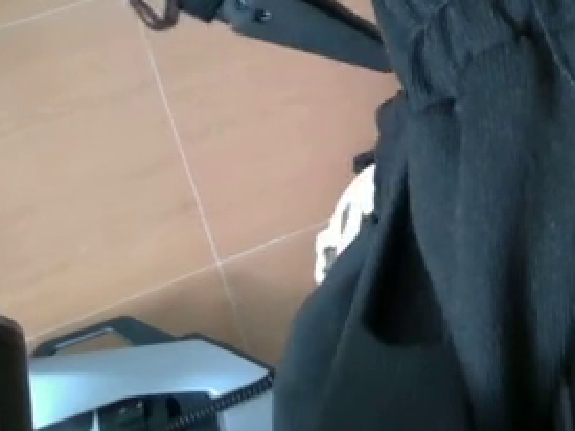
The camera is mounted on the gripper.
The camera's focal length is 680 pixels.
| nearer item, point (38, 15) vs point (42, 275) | Point (42, 275) |
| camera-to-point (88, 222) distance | 1.49 m |
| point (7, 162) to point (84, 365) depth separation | 0.47 m |
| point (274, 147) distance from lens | 1.53 m |
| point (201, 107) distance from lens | 1.59 m |
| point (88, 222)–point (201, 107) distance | 0.34 m |
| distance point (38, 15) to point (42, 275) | 0.69 m |
